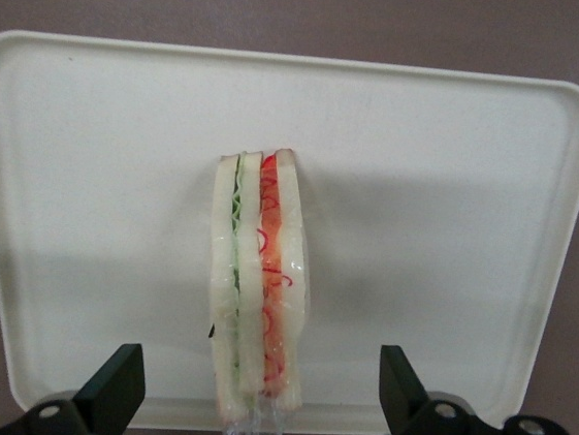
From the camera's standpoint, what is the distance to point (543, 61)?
0.240m

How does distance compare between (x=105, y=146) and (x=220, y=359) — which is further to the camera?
(x=105, y=146)

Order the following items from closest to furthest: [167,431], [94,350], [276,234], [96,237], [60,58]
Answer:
[276,234] < [60,58] < [96,237] < [94,350] < [167,431]

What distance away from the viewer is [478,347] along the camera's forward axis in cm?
29.3

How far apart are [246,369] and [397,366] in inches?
3.97

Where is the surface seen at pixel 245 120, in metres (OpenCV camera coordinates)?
(-0.027, -0.059, 0.245)

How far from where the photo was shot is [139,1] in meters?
0.228

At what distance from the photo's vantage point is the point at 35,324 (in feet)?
0.914

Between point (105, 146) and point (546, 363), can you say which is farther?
point (546, 363)

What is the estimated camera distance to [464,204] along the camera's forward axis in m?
0.263

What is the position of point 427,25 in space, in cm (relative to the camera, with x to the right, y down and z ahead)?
(8.1, -11.2, 23.3)

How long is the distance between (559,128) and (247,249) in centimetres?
21.3

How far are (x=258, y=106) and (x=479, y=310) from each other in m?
0.209

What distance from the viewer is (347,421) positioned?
305 millimetres

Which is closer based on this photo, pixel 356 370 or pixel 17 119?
pixel 17 119

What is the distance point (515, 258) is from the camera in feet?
0.900

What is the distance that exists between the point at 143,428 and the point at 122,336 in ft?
0.267

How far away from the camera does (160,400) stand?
0.298m

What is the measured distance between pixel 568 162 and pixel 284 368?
22.1cm

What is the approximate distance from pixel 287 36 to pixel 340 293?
0.169 m

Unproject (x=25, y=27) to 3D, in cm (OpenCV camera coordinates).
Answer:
(-15.0, -10.8, 23.0)

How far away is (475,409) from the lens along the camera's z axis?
30.8 centimetres

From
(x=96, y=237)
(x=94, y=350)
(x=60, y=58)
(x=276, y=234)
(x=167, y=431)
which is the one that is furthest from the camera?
(x=167, y=431)
